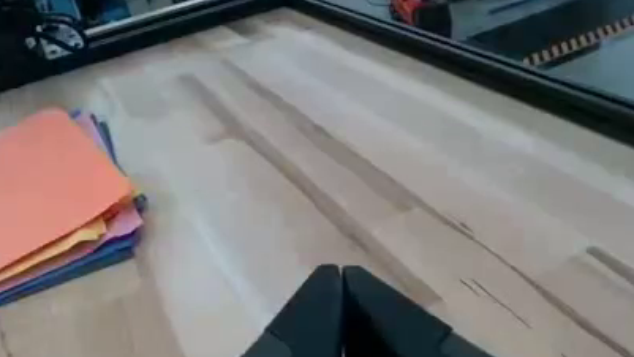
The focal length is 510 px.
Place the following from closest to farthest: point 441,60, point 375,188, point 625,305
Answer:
point 625,305 < point 375,188 < point 441,60

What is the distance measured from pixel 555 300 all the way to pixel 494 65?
25.5cm

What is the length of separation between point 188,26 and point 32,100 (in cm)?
24.1

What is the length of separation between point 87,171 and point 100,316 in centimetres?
15.9

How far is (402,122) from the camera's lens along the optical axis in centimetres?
41.3

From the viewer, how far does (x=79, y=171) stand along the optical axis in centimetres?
39.7

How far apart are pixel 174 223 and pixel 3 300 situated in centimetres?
11.1

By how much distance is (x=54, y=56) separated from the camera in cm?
65.1

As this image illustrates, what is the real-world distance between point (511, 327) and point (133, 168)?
0.302 meters

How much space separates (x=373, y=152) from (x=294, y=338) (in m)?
0.315

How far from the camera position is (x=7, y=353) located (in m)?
0.256

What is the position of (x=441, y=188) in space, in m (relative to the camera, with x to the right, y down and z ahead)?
(0.080, 0.007, 0.332)

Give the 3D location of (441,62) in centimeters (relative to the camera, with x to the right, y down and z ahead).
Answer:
(11.9, -11.0, 50.1)

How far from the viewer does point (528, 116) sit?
1.309 feet

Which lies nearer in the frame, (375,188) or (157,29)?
(375,188)

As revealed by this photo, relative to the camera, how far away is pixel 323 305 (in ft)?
0.269

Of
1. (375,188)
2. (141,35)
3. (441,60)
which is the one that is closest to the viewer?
(375,188)

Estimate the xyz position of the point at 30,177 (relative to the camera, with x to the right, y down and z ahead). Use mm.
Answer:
(-230, -1, 401)

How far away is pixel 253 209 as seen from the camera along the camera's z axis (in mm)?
337

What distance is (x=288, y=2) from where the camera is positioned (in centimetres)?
74.9

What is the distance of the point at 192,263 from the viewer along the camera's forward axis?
0.986ft

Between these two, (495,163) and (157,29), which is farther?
(157,29)
